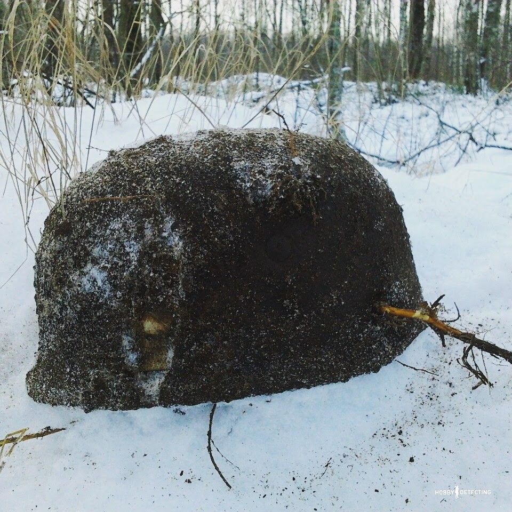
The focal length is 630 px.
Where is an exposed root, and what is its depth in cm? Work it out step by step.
Position in the image: (210, 447)
Edge pixels: (212, 405), (229, 488)
Size in the image = √((229 - 212)² + (488 - 405)²) = 85 px
True size ≈ 5.8 cm
Depth = focal length × true size / size in the image = 630 × 5.8 / 85 = 43.0 cm
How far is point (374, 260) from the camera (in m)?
0.454
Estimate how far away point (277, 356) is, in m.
0.441
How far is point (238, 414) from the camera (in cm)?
45.6
